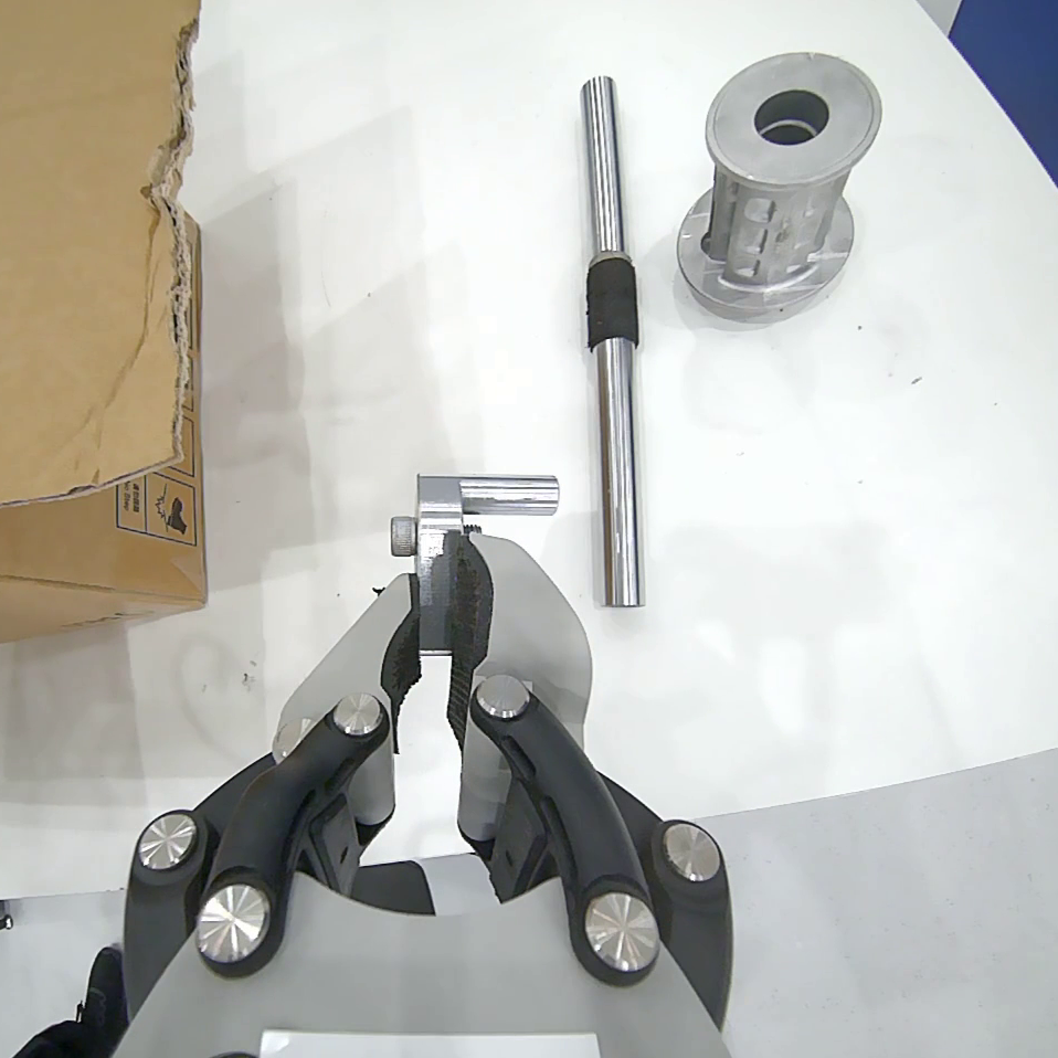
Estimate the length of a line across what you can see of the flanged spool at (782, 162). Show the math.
True span ≈ 8.0 cm
Edges: (746, 323), (808, 52)
Apparent span = sqrt((808 - 746)^2 + (323 - 52)^2) = 278 px
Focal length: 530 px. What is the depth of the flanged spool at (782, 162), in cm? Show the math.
Distance = focal length * true span / apparent span = 530 * 8.0 / 278 = 15.3 cm
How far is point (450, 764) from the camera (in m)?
0.215
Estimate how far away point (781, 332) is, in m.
0.188
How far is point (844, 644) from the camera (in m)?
0.170
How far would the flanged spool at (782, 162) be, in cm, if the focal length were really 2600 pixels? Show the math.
Distance = focal length * true span / apparent span = 2600 * 8.0 / 278 = 74.8 cm
